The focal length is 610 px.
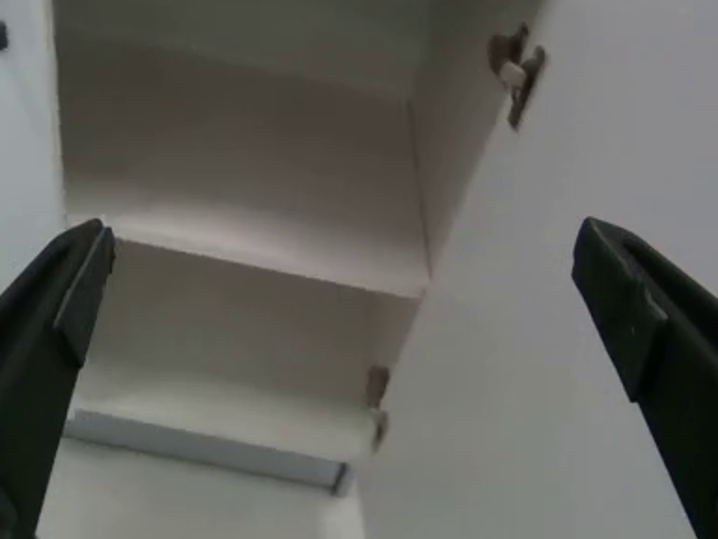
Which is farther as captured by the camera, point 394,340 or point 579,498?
point 394,340

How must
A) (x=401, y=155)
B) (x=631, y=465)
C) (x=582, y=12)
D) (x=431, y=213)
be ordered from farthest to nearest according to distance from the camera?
(x=401, y=155) → (x=431, y=213) → (x=582, y=12) → (x=631, y=465)

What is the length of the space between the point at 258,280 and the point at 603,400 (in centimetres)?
63.1

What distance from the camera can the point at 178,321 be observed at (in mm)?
845

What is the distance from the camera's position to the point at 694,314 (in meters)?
0.099

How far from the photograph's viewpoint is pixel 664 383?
99 millimetres

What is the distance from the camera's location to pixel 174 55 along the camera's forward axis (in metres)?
0.871

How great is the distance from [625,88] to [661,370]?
1.009 feet

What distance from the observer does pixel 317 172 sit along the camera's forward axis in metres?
0.741

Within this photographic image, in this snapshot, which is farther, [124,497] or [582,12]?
[124,497]

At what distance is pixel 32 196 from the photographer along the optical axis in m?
0.546

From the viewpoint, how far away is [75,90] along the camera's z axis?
759 mm

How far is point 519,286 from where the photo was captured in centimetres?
44.9

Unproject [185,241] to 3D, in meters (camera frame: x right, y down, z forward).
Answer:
(-0.173, -0.027, 0.590)

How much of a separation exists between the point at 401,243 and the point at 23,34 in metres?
0.408

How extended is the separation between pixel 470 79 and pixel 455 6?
0.177 m

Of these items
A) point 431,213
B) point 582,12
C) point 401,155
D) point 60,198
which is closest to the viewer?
point 582,12

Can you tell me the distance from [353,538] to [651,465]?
0.607m

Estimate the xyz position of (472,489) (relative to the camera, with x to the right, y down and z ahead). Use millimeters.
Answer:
(86, 171, 485)

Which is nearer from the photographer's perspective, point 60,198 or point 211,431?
point 60,198

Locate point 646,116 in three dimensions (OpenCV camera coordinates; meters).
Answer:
(0.155, -0.083, 0.344)

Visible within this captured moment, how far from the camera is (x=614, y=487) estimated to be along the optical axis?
334mm

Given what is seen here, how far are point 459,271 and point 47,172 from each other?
38.4 centimetres
